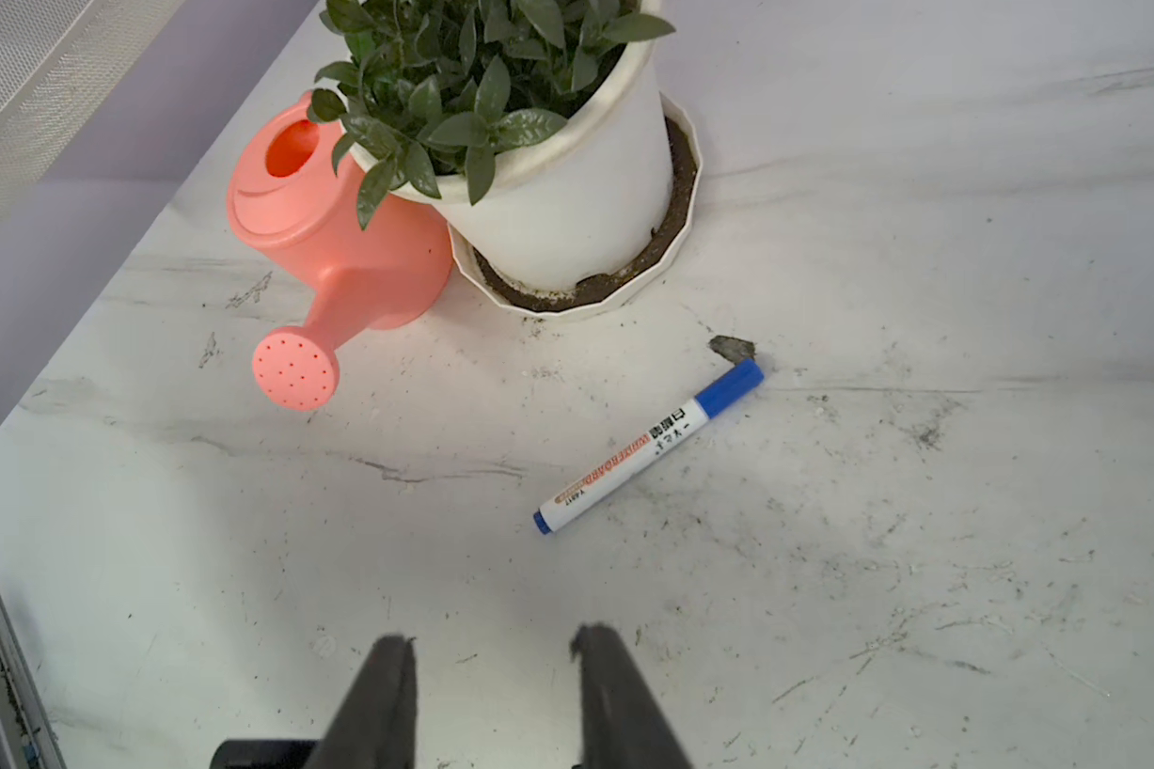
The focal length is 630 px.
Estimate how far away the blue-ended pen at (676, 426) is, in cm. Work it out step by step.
Actual size ≈ 13.5 cm
Edge pixels: (538, 527), (758, 367)
Size in pixels = sqrt((758 - 538)^2 + (527 - 367)^2) = 272 px
Distance = focal length * actual size / size in pixels = 630 * 13.5 / 272 = 31.3 cm
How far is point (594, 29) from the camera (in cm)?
25.8
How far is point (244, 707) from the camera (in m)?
0.37
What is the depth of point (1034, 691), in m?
0.24
